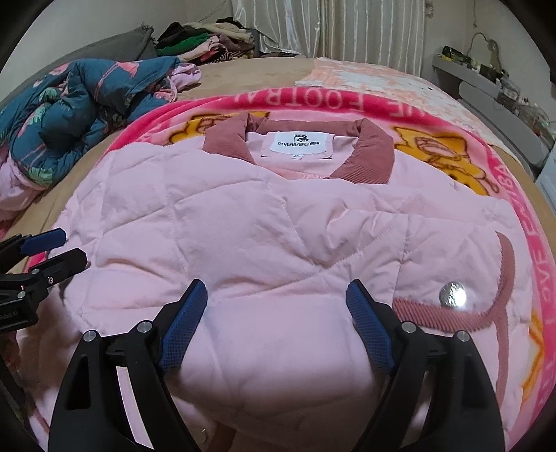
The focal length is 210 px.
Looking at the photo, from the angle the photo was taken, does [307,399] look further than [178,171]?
No

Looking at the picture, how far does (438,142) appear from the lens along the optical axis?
285 millimetres

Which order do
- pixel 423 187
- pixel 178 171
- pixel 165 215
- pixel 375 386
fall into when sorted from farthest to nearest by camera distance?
pixel 423 187 → pixel 178 171 → pixel 165 215 → pixel 375 386

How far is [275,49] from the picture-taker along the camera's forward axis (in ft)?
5.639

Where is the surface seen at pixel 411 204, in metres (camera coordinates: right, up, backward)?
(0.099, 0.017, -0.133)

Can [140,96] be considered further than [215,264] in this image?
Yes

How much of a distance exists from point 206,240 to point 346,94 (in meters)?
0.404

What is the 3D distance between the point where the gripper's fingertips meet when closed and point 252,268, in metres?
0.032

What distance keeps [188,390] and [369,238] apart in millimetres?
118

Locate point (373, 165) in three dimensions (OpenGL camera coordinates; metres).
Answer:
(0.098, 0.064, -0.193)

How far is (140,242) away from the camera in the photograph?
0.359 ft

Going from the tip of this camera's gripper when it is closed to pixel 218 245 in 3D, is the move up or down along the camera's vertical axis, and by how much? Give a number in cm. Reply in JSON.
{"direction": "up", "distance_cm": 2.8}

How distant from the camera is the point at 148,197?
131 millimetres

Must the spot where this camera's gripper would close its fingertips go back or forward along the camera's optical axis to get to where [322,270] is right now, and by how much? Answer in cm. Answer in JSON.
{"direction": "back", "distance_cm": 2.2}

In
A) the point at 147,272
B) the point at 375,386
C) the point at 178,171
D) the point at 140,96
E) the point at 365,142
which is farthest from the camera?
the point at 140,96

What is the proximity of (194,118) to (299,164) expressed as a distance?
294mm

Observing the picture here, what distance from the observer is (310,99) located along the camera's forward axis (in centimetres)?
36.4

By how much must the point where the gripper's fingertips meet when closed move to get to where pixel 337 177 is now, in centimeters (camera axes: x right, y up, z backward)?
(5.7, 8.6, -6.5)

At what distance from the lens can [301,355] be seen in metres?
0.074

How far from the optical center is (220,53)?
1.332 meters

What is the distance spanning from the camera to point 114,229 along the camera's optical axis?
0.387 ft

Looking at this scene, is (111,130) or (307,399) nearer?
(307,399)

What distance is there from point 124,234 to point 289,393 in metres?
0.130

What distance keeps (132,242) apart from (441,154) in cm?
41.9

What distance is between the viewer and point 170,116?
0.400m

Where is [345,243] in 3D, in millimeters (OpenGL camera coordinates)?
(37, -8, -110)

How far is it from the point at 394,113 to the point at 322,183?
0.325 m
